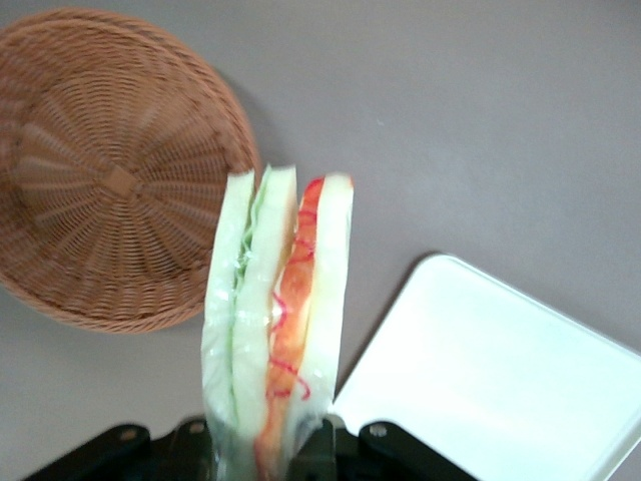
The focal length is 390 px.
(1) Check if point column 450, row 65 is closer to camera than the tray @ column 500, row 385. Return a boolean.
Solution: true
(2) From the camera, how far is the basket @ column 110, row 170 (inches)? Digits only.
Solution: 15.4
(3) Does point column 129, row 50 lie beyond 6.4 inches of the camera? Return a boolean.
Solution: true
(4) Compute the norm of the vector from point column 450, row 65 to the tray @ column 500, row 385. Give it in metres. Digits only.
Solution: 0.372
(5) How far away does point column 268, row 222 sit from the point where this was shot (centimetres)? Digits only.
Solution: 12.9
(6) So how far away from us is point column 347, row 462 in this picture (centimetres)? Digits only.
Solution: 10.3
